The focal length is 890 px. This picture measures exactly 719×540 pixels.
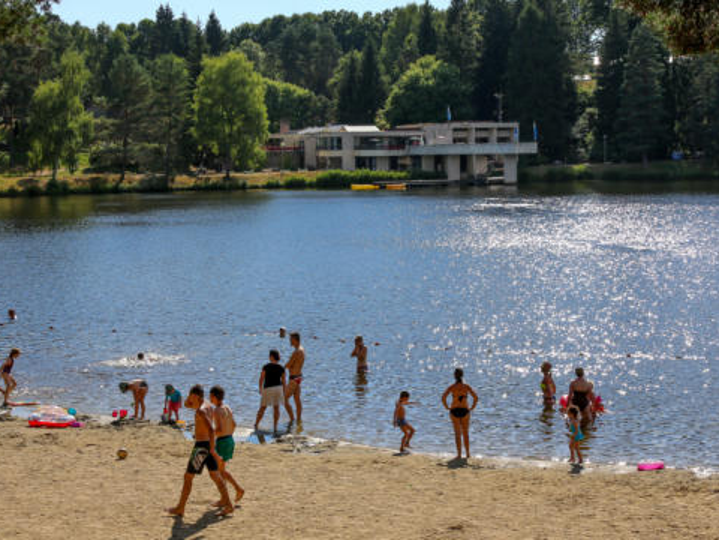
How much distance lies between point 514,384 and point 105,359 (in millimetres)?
13702

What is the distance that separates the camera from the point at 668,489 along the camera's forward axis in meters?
16.2

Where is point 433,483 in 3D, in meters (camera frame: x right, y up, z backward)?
(1.40, -4.04, -16.81)

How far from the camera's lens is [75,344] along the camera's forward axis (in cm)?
3271

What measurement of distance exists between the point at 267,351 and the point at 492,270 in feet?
75.3

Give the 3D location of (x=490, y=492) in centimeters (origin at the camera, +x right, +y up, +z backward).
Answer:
(238, -404, -1613)

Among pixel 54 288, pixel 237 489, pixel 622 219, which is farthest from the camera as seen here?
pixel 622 219

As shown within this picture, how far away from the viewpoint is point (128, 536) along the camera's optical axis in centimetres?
1356

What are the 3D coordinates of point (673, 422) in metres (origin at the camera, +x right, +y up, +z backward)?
(7.90, -3.83, -22.34)

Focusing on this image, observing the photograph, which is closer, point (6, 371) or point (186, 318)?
point (6, 371)

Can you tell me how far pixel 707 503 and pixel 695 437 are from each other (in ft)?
20.2

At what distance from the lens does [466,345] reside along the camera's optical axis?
32.0 meters

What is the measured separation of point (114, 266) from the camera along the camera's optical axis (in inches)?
2157

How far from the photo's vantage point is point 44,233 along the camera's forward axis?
72381mm

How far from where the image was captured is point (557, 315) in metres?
37.4

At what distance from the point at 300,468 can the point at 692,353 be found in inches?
691

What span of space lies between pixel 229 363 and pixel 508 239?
134 feet

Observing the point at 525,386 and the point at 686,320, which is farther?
the point at 686,320

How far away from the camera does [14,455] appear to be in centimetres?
1840

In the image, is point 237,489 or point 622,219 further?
point 622,219

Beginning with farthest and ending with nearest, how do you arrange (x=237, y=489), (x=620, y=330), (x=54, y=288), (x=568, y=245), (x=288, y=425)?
(x=568, y=245)
(x=54, y=288)
(x=620, y=330)
(x=288, y=425)
(x=237, y=489)

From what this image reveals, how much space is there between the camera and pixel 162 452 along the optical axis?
1910cm

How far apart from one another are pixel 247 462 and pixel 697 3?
1240 centimetres
